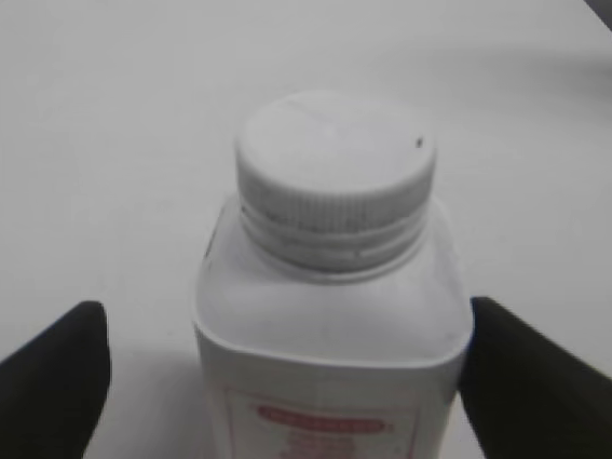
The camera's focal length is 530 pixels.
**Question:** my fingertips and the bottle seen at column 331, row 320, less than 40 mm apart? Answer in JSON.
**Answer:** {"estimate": true}

